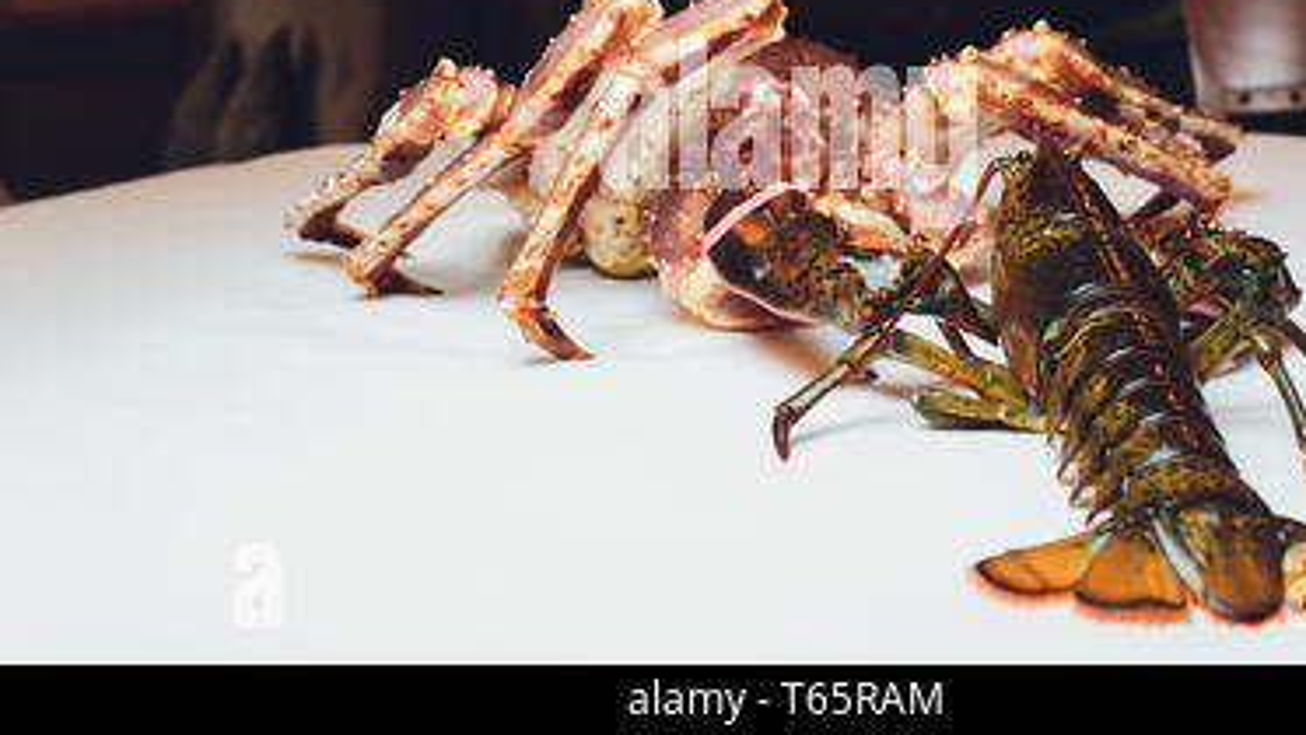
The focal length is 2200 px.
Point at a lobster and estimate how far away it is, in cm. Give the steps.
Pixel: (1136, 428)
Edges: (982, 183), (1269, 617)
Size in the image = sqrt((1269 - 982)^2 + (617 - 183)^2) = 520 px
Actual size ≈ 18.5 cm
Distance from the camera = focal length * actual size / size in the image = 2200 * 18.5 / 520 = 78.3 cm
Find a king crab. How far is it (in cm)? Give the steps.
Pixel: (702, 64)
Edges: (288, 218), (1234, 127)
Size in the image = sqrt((1234 - 288)^2 + (218 - 127)^2) = 950 px
Actual size ≈ 45.9 cm
Distance from the camera = focal length * actual size / size in the image = 2200 * 45.9 / 950 = 106.3 cm
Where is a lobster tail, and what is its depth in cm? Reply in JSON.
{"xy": [1213, 568], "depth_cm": 71.3}
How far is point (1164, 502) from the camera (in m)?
0.74
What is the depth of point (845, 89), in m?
1.07
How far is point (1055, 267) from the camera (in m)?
0.87
